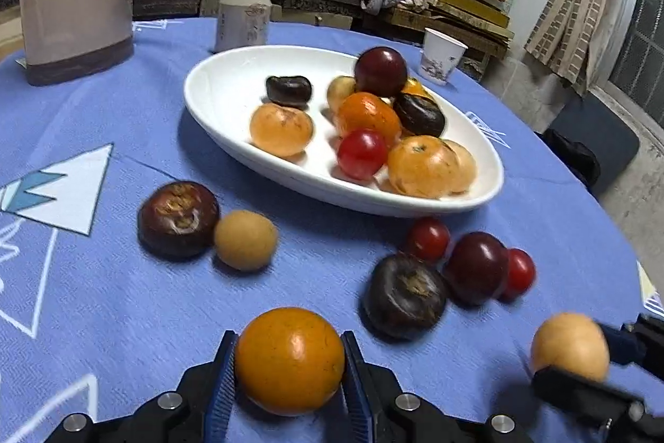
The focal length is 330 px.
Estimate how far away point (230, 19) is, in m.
0.300
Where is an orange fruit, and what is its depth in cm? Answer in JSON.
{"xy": [290, 361], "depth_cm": 9.3}
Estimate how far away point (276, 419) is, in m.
0.113
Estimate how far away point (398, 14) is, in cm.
100.8
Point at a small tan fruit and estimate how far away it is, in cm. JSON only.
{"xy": [245, 240], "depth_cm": 13.9}
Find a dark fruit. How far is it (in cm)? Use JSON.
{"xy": [179, 219], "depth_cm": 14.2}
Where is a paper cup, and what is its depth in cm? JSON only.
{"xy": [442, 56], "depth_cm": 40.1}
